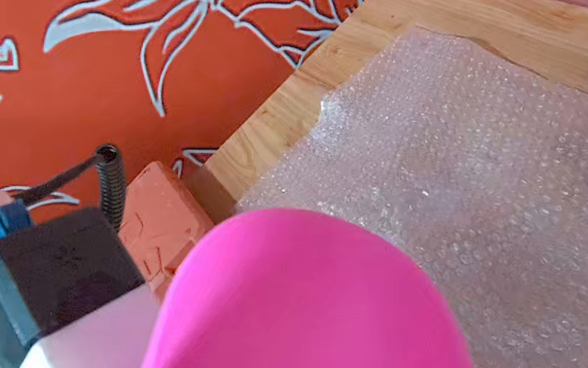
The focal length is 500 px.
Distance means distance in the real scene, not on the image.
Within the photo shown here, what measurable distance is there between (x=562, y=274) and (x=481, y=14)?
0.32 m

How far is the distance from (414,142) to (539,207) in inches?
5.63

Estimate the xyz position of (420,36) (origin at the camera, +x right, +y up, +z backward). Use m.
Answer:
(0.153, 0.168, -0.607)

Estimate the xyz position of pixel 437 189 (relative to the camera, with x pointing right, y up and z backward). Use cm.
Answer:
(13.2, -0.4, -46.5)

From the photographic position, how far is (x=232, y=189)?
0.63 m

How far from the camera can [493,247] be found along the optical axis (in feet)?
1.33

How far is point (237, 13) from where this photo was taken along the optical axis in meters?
0.67

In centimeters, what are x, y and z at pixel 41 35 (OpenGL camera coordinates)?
(-30.1, 16.4, -57.5)

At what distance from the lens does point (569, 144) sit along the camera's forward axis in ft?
1.38

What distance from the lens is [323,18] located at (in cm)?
73.4

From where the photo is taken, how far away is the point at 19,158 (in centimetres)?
62.2

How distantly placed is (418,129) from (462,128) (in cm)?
4.6

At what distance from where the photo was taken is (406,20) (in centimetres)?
64.2

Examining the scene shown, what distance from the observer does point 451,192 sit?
0.46 metres

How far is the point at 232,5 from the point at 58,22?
220 mm

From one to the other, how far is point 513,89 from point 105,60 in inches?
18.73

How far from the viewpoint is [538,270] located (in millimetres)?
376
